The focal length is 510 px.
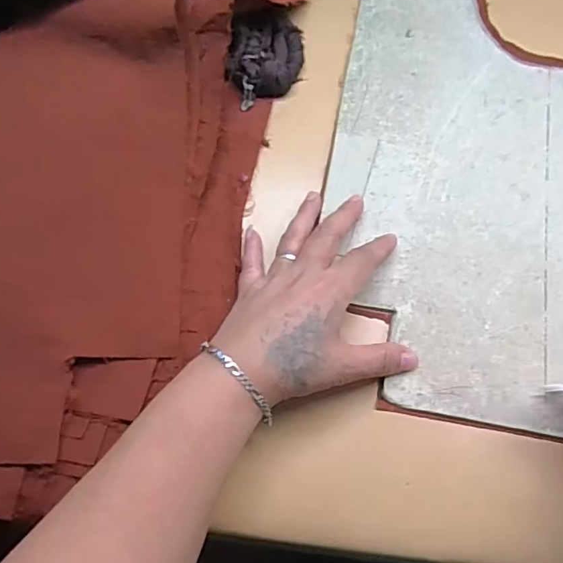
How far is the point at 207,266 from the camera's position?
33.4 cm

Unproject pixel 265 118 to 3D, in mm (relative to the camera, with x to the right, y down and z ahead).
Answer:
(-12, -123, 380)

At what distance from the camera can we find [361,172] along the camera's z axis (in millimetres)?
359

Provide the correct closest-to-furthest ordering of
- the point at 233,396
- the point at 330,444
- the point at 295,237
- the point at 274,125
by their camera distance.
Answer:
the point at 233,396 → the point at 330,444 → the point at 295,237 → the point at 274,125

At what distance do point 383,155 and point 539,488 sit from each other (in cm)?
23.1

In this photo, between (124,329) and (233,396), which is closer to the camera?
(233,396)

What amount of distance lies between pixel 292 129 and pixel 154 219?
0.408ft

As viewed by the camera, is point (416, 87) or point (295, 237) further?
point (416, 87)

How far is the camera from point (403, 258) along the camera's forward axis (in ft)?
1.10

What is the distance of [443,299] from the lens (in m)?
0.33

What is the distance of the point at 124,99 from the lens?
0.35m

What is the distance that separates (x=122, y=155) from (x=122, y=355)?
0.436ft

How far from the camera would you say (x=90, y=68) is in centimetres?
34.8

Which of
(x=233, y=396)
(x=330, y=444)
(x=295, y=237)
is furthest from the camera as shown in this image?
(x=295, y=237)

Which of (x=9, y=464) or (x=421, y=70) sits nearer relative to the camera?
(x=9, y=464)

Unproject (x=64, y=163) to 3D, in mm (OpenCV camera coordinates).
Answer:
(-140, -76, 326)

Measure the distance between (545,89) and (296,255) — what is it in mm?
233

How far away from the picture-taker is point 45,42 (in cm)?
35.1

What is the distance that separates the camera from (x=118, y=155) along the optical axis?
0.34 m

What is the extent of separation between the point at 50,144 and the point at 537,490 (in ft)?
1.17

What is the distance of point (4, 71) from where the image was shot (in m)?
0.34

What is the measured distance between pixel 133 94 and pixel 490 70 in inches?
10.49

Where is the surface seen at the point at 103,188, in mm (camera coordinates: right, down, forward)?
(-115, -60, 328)
